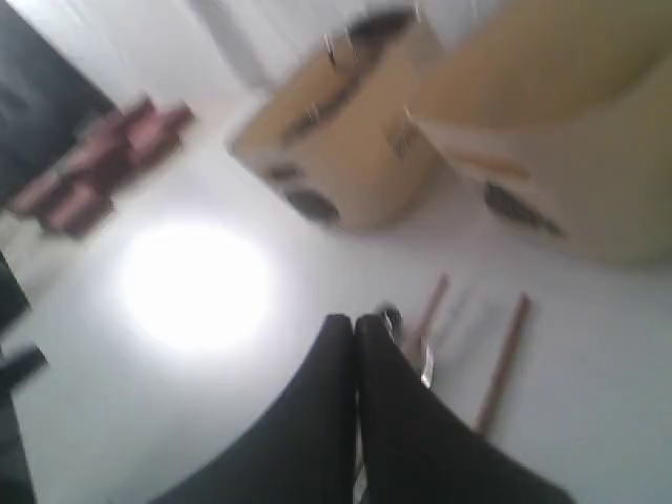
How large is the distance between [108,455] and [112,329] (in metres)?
0.274

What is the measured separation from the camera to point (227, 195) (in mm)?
943

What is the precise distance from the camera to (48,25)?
56.38 inches

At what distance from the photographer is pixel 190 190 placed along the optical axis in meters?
1.074

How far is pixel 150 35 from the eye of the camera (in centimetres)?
119.4

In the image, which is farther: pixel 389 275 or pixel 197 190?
pixel 197 190

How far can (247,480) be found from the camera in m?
0.062

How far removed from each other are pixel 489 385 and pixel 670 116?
213mm

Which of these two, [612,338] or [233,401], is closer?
[612,338]

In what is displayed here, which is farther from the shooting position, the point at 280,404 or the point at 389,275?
the point at 389,275

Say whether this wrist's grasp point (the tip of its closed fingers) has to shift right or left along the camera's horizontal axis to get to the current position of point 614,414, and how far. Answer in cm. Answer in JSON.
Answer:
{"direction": "right", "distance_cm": 17.2}

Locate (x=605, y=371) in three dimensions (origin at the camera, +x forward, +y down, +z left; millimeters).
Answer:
(344, 92, -178)

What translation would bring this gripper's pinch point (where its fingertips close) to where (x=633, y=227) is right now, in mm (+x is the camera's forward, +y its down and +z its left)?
(203, -35, -185)

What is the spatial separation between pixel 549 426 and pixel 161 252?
2.433ft

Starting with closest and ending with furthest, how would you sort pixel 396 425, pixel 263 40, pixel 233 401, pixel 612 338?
pixel 396 425 → pixel 612 338 → pixel 233 401 → pixel 263 40

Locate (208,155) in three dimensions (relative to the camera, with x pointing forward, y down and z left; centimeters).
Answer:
(119.5, -17.6, 29.1)

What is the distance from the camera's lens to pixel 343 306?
536mm

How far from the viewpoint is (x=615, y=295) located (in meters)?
0.384

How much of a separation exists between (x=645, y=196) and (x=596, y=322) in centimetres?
11.1

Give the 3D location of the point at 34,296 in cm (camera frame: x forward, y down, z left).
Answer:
(111.7, 13.8, 64.3)

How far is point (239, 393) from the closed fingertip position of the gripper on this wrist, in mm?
435

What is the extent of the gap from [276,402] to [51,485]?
0.639m

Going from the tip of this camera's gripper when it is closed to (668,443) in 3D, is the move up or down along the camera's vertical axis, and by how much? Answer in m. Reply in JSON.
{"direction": "down", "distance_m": 0.087}

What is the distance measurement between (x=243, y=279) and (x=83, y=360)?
298mm

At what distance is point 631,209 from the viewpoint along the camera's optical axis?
309 millimetres

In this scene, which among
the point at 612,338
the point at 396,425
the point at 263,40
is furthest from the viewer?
the point at 263,40

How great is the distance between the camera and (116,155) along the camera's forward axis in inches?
59.95
